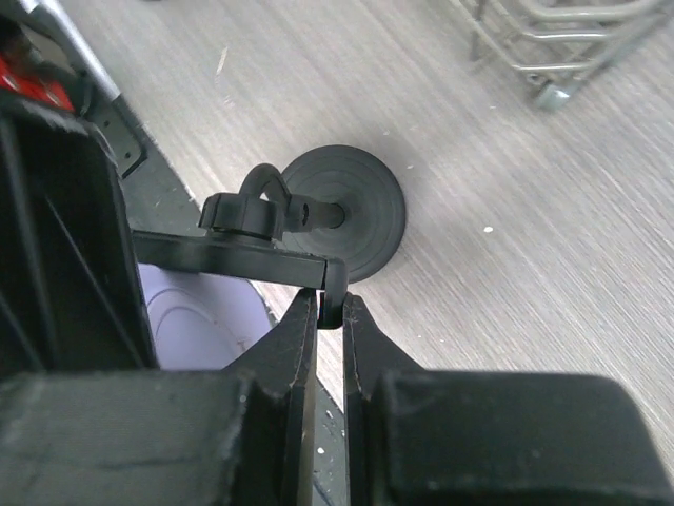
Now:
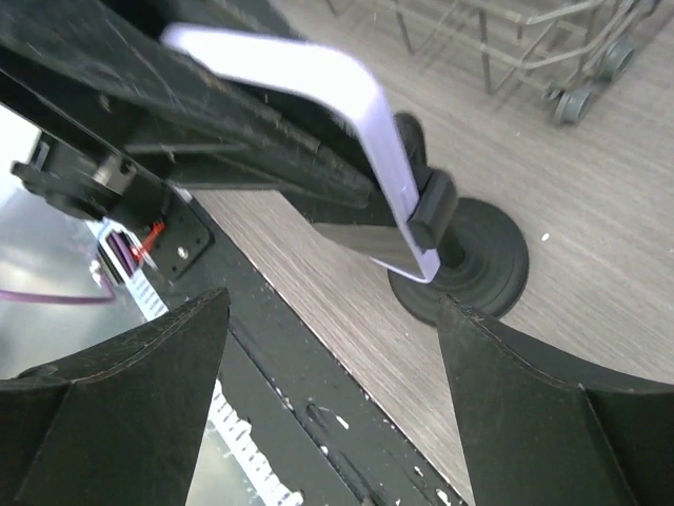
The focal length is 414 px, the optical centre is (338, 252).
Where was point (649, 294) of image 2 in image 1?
[561, 303]
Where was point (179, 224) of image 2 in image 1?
[105, 128]
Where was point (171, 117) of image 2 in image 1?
moved
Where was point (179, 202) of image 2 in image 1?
[104, 99]
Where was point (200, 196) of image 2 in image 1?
[129, 96]
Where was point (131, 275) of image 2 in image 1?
hidden
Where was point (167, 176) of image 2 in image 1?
moved
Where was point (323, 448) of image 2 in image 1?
hidden
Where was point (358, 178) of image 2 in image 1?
moved
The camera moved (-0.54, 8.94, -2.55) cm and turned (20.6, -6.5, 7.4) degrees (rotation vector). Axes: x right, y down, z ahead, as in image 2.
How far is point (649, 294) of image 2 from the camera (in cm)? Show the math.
Same point in image 1: (561, 303)
Lens distortion: small
Without the rotation = (561, 303) rotated by (-20.6, 6.5, -7.4) degrees = (672, 439)
Shift in y = 439 - 294 = 145 px
Pixels from centre = 439 - 252 = 187 px
Depth = (focal length × move down - pixels from centre × move ahead) / shift = (414 × 8.94 - 187 × (-2.55)) / 145 = (3701.16 - (-476.85)) / 145 = 4178.01 / 145 = 28.8 cm
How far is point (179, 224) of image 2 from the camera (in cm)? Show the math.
Same point in image 1: (105, 128)
Lens distortion: small
Without the rotation = (105, 128) rotated by (-20.6, 6.5, -7.4) degrees = (165, 308)
Shift in y = 308 - 224 = 84 px
Pixels from centre = 308 - 252 = 56 px
Depth = (focal length × move down - pixels from centre × move ahead) / shift = (414 × 8.94 - 56 × (-2.55)) / 84 = (3701.16 - (-142.8)) / 84 = 3843.96 / 84 = 45.8 cm
